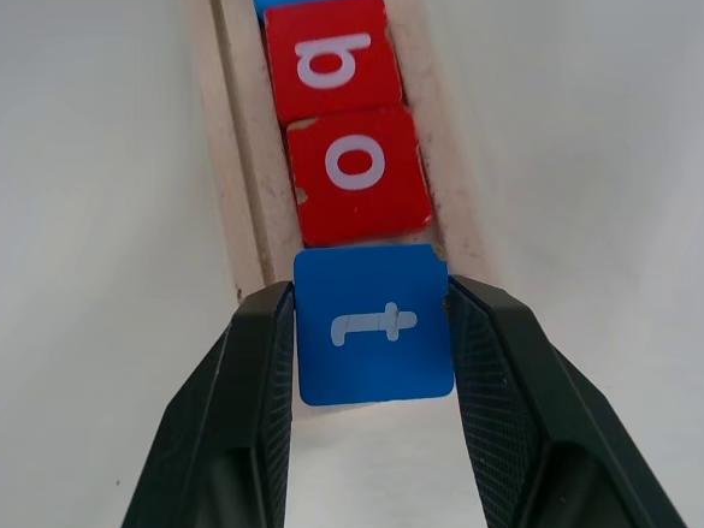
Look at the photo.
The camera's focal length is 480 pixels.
Between the spot at <261, 498> and the spot at <391, 173>, the one closer to the camera is the spot at <261, 498>.
The spot at <548, 243> is at a depth of 12.4 centimeters.
Comparing the spot at <596, 338> with the spot at <486, 312>, the object at greater depth is the spot at <596, 338>.
Between the spot at <664, 241> and the spot at <438, 385>, the one more in the foreground is the spot at <438, 385>.
